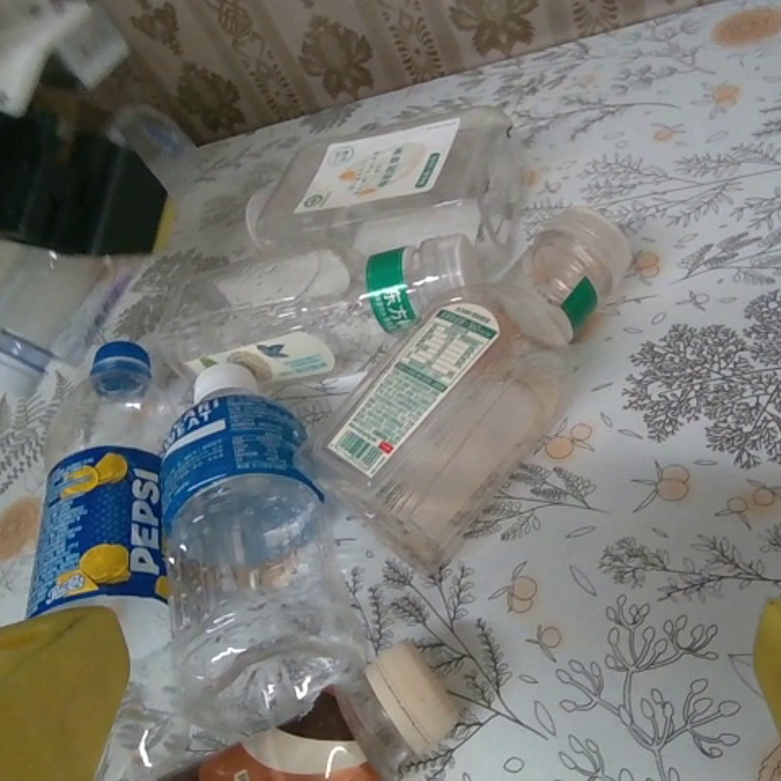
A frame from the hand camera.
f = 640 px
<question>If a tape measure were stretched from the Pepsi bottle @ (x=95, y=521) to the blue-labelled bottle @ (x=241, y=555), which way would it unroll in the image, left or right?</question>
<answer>right</answer>
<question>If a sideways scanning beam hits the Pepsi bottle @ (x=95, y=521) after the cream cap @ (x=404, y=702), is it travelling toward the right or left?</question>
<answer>left</answer>
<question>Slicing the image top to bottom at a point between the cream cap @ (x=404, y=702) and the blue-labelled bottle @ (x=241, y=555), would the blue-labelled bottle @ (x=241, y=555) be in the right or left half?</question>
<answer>left</answer>
